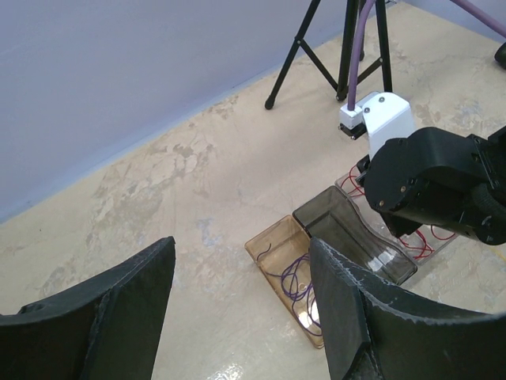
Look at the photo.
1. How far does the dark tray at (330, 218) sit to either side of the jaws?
0.127 m right
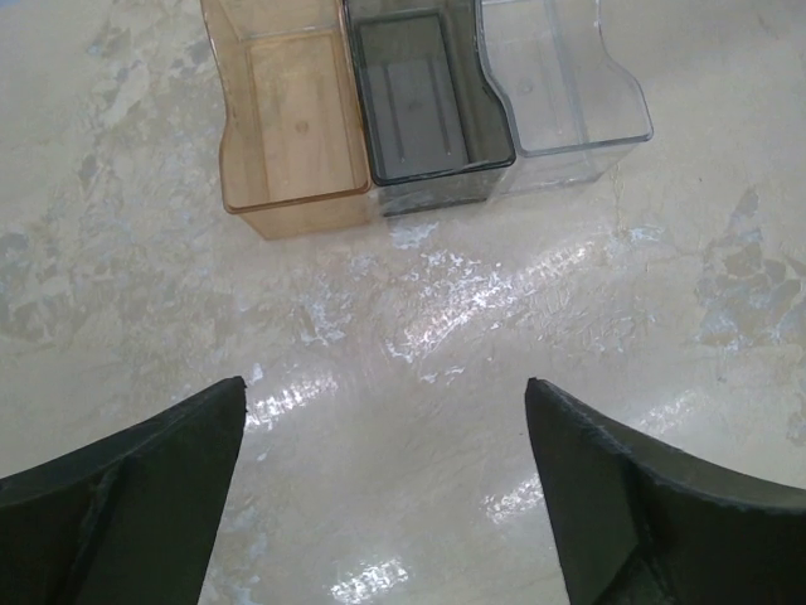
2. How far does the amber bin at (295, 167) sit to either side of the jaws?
0.069 m left
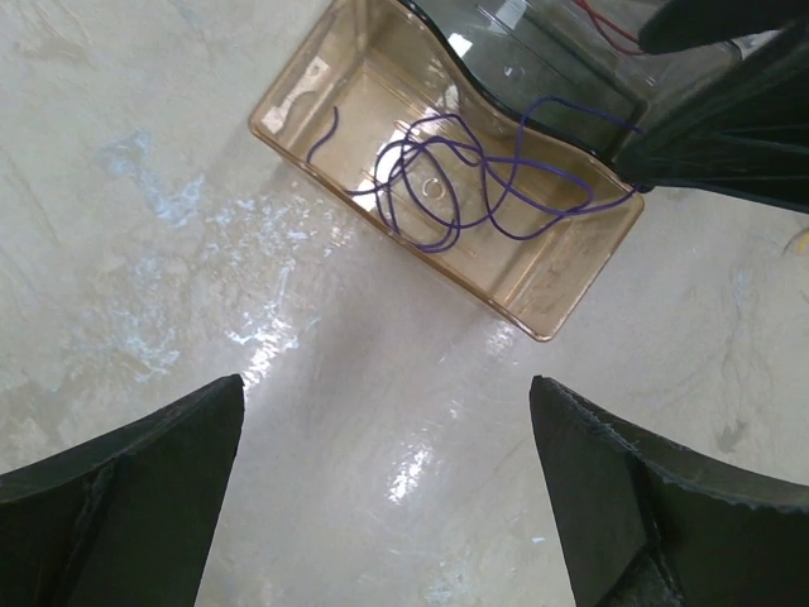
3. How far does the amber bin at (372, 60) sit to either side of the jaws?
0.012 m left
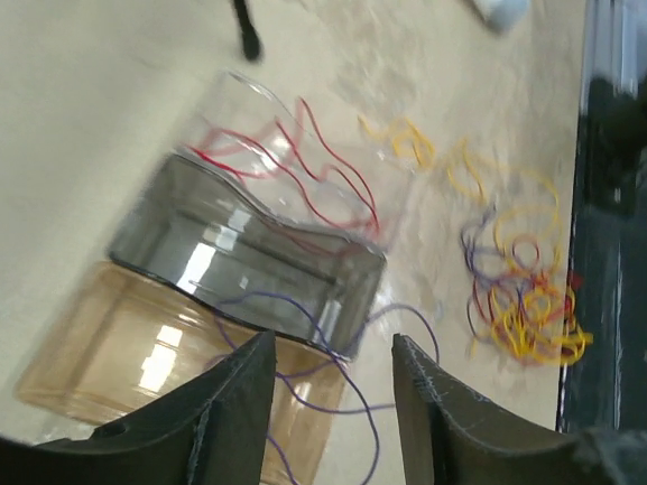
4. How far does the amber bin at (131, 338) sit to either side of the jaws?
0.145 m left
